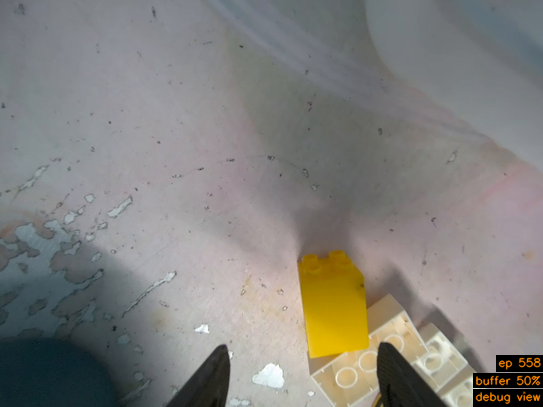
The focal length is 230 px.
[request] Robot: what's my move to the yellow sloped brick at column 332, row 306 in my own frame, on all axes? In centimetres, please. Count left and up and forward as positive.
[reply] -1.6, 0.1, 2.3
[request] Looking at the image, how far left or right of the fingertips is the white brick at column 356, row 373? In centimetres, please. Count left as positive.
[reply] -3.2
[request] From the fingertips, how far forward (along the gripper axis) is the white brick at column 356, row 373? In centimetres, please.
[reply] 2.2
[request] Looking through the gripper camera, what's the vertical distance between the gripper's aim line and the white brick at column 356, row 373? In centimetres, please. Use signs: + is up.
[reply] -4.7
